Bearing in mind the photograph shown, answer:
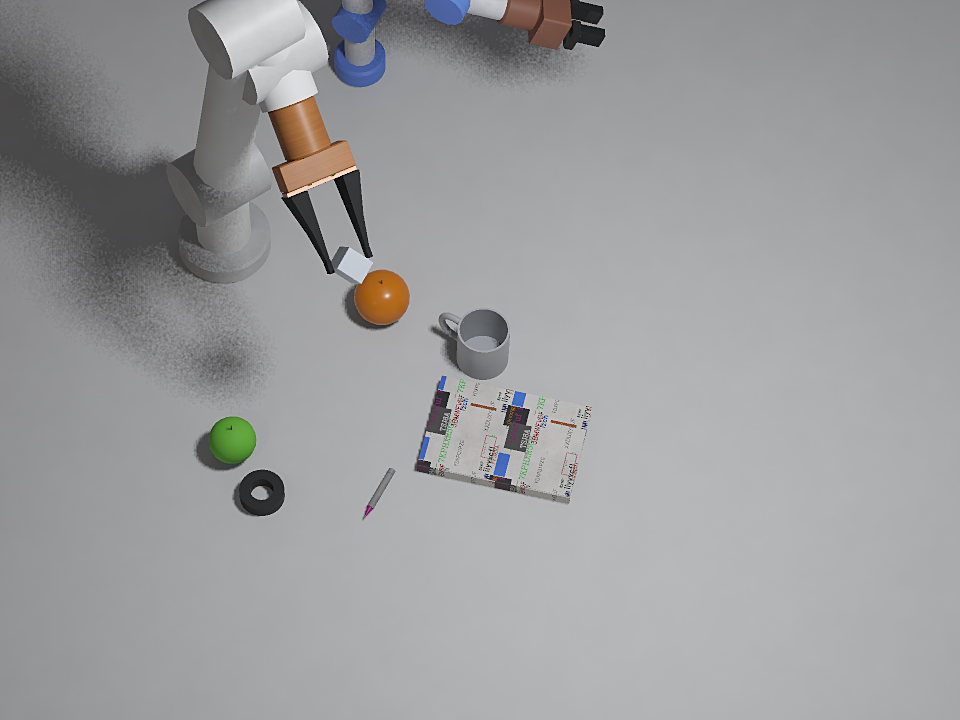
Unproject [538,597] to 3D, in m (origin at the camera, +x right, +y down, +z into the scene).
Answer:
(0.079, 0.319, 4.132)

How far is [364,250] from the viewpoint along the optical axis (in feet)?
13.047

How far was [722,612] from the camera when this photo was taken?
4.127 meters

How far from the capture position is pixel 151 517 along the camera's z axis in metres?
4.180

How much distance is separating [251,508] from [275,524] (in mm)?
40

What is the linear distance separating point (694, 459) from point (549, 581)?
278 mm

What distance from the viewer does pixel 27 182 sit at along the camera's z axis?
4.456 meters

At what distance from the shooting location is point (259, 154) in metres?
4.228

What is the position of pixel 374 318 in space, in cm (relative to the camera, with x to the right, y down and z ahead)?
(-14.8, -5.8, 430.4)

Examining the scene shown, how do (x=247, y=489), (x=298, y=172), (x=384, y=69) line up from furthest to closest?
(x=384, y=69) → (x=247, y=489) → (x=298, y=172)

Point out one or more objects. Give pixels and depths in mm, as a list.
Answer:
- mug [480, 341]: 4331 mm
- book [504, 439]: 4234 mm

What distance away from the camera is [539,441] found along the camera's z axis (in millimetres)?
4234

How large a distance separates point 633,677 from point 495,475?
34.6cm

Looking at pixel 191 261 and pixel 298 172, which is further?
pixel 191 261

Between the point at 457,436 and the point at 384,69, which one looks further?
the point at 384,69

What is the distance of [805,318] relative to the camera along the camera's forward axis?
4368mm

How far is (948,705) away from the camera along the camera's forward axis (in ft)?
13.335

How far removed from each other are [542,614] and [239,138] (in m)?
0.753
